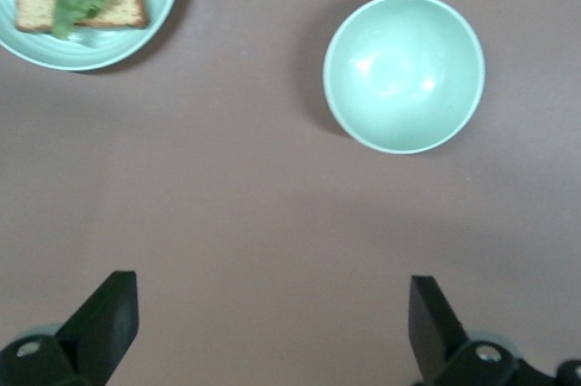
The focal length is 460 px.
<question>Euclidean distance, fingertips → the pale green bowl seen at x=403, y=73?</question>
<answer>about 0.310 m</answer>
